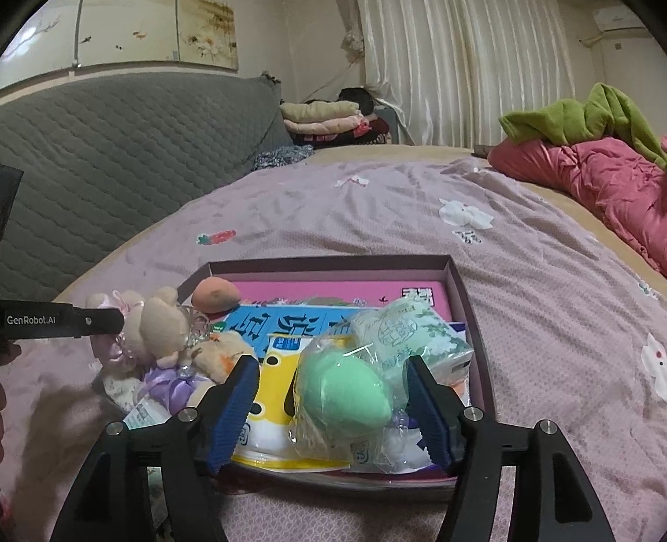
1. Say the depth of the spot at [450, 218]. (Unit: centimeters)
39.7 cm
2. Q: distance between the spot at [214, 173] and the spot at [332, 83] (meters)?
1.956 m
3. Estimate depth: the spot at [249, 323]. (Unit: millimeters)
259 mm
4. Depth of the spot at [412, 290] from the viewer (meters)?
0.270 m
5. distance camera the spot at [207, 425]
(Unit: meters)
0.066 m
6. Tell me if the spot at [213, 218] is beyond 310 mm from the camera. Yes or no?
yes
